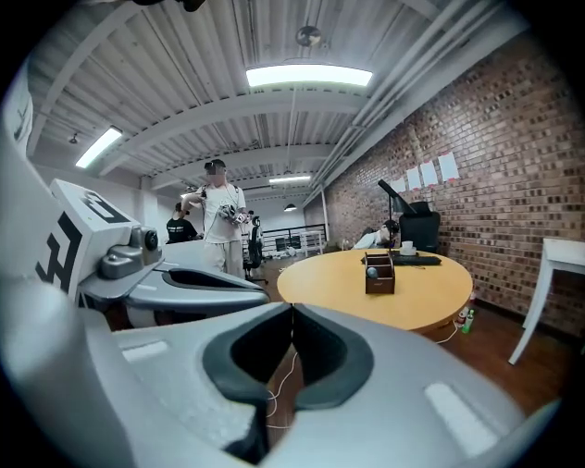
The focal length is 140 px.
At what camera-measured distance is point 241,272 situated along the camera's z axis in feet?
5.004

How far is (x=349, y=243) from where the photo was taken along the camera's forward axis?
386.8 centimetres

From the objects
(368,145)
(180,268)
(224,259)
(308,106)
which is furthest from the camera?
(368,145)

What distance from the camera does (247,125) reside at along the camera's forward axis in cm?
217.7

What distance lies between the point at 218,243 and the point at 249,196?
151.08 inches

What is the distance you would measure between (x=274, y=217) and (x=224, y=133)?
3134 millimetres

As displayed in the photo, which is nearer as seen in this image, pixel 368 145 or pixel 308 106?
pixel 308 106

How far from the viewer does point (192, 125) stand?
58.52 inches

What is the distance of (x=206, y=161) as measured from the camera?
2.929 m

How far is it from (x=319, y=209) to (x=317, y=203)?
0.215 m

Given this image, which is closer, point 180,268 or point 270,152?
point 180,268

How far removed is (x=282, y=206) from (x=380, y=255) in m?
4.629

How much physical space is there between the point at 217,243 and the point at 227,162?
2.591 metres

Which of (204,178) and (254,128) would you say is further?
(204,178)

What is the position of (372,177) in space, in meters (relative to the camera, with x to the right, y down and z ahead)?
(1.615, -1.148, 2.479)

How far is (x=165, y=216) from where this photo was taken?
3578mm

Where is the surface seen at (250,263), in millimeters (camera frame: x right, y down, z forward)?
(-688, 477, 2208)

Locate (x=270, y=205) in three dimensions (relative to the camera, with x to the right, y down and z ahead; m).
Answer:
(-0.782, -1.016, 4.927)

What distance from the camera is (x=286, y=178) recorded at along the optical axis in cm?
371.7

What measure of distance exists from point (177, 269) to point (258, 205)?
5.014 meters

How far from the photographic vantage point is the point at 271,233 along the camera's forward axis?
16.177ft

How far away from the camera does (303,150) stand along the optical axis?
3.070 metres

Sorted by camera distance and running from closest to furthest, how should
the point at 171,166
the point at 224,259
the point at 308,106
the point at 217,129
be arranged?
the point at 224,259, the point at 308,106, the point at 217,129, the point at 171,166
